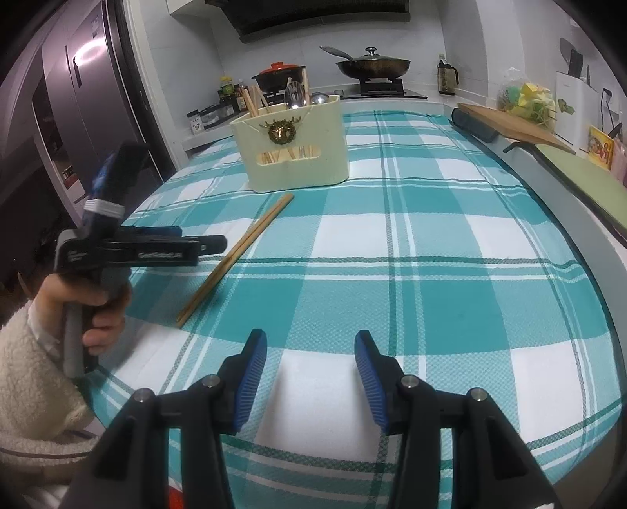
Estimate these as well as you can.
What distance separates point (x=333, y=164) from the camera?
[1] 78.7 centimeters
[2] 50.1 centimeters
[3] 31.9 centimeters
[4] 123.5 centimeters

3

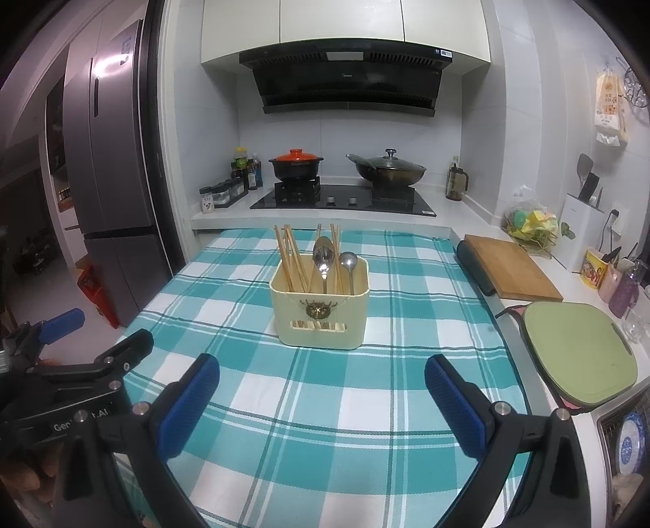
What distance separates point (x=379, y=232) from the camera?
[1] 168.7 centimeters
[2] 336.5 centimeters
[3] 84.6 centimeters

3

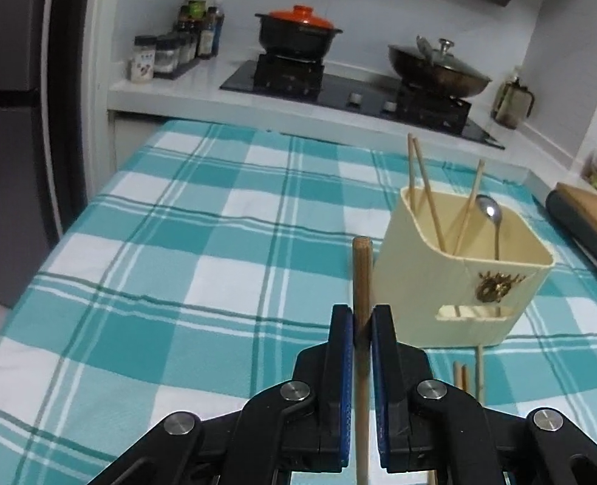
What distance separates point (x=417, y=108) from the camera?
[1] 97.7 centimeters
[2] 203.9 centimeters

1

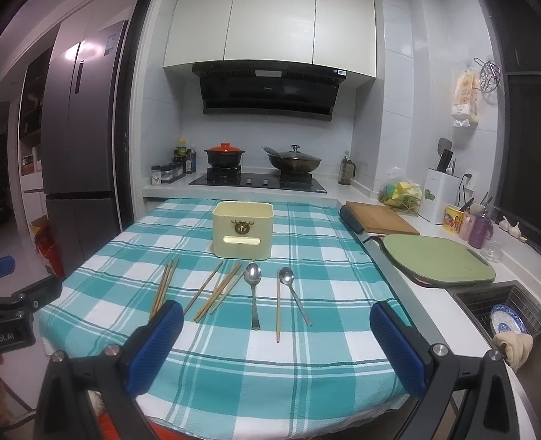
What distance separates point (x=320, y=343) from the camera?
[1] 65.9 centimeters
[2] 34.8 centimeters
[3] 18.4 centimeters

2

